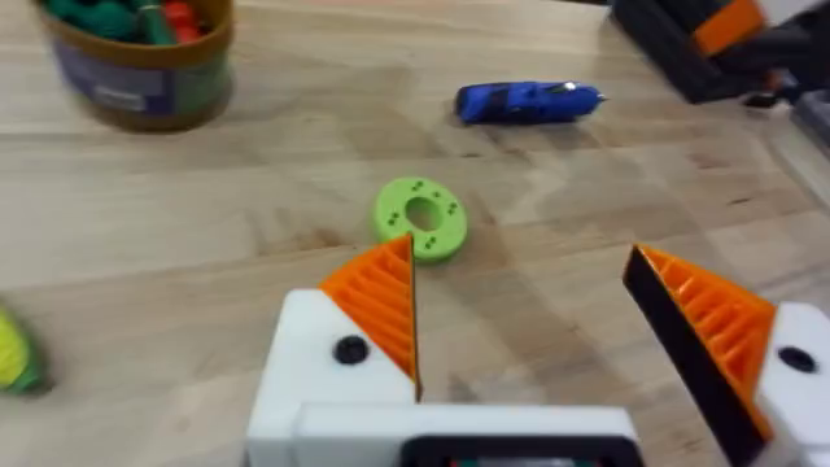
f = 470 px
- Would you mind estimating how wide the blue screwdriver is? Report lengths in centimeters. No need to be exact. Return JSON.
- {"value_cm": 5}
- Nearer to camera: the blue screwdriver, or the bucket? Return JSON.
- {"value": "bucket"}
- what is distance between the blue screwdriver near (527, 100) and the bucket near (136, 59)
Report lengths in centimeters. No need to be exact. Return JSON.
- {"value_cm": 40}
